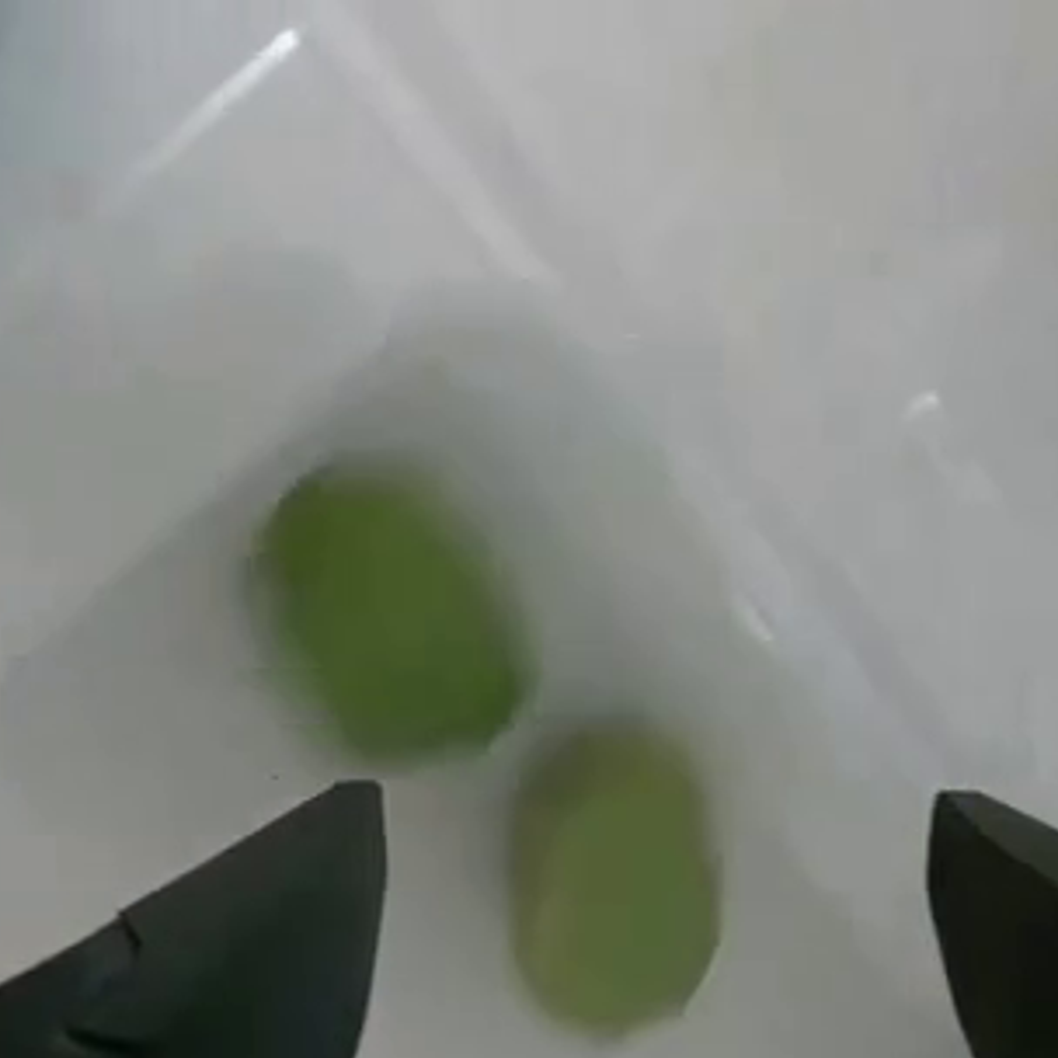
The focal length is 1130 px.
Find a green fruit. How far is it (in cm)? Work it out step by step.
Position in the image: (614, 864)
Edges: (616, 729), (616, 1035)
Apparent size = 1035 - 729 = 306 px
True size ≈ 6.1 cm
Distance from the camera = focal length · true size / apparent size = 1130 · 6.1 / 306 = 22.5 cm
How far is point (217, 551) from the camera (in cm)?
20.7
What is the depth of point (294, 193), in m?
0.196
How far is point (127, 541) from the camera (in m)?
0.203
